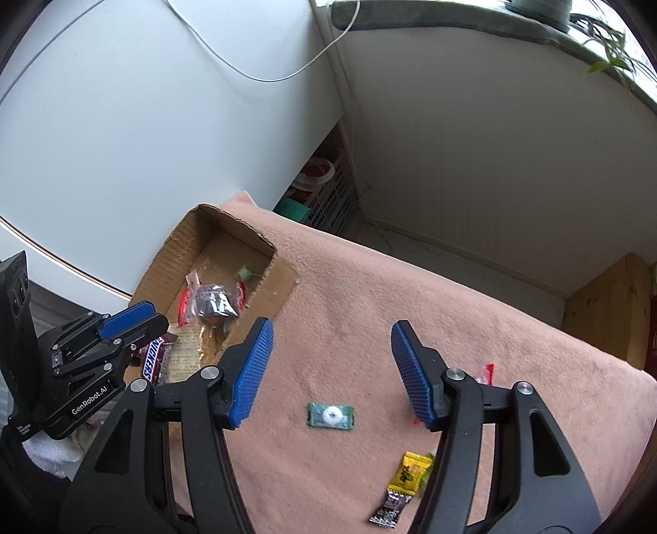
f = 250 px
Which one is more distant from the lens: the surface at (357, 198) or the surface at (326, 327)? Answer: surface at (357, 198)
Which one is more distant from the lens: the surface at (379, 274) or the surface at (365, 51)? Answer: surface at (365, 51)
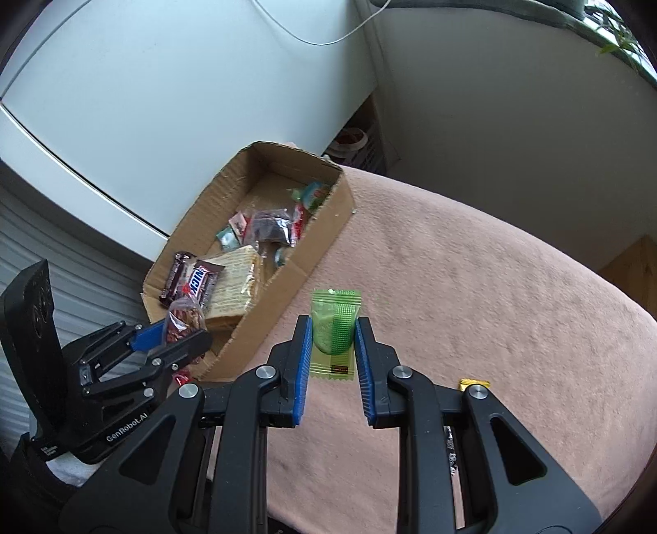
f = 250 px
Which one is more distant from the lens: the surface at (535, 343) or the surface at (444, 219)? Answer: surface at (444, 219)
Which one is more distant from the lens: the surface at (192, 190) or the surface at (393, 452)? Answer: surface at (192, 190)
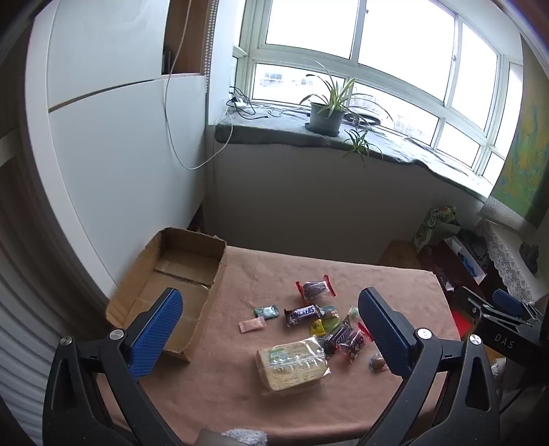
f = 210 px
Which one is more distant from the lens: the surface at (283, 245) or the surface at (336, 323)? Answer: surface at (283, 245)
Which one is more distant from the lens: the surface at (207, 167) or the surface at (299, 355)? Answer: surface at (207, 167)
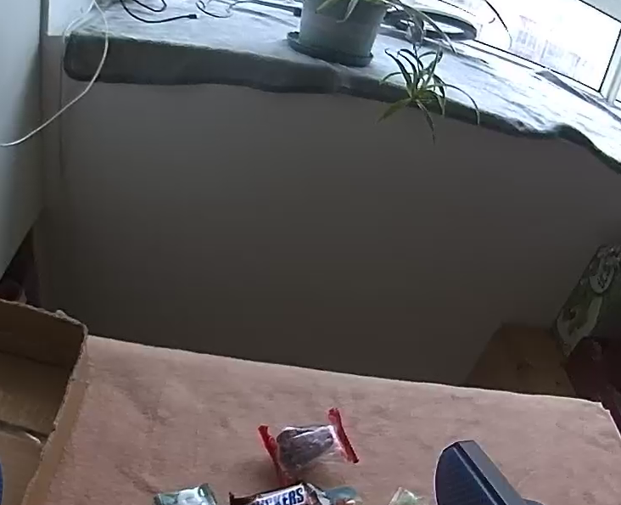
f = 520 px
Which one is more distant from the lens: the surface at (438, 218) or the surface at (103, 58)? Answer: surface at (438, 218)
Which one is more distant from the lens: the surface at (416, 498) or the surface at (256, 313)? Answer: surface at (256, 313)
